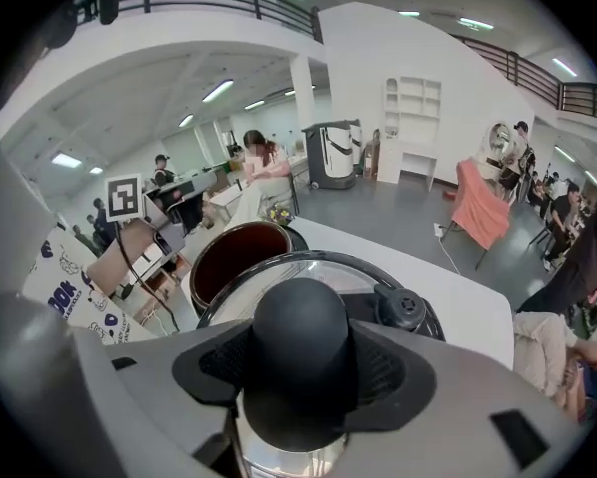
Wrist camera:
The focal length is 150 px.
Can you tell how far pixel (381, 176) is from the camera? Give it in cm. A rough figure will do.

around 251 cm

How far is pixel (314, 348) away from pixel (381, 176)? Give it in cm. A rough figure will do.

around 313 cm

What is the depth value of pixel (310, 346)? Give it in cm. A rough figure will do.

around 8 cm

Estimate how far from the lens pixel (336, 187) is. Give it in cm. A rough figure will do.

around 243 cm

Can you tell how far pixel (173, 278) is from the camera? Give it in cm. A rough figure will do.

around 154 cm

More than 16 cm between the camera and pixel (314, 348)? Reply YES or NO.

NO

